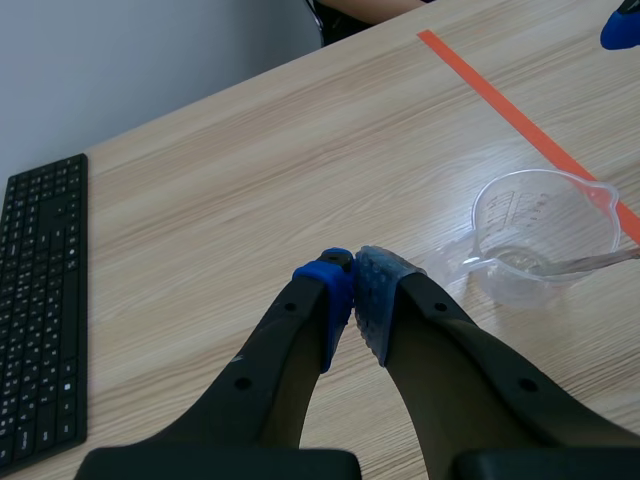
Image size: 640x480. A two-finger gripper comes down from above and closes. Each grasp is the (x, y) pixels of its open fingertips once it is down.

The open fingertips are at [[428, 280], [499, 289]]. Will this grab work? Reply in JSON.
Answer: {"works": false, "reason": "finger_hits_object"}

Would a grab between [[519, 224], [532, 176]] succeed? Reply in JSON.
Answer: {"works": true}

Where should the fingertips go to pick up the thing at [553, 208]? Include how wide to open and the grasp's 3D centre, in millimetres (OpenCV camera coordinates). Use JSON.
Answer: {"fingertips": [[439, 235], [507, 247]], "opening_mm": 50, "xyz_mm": [116, -5, 304]}

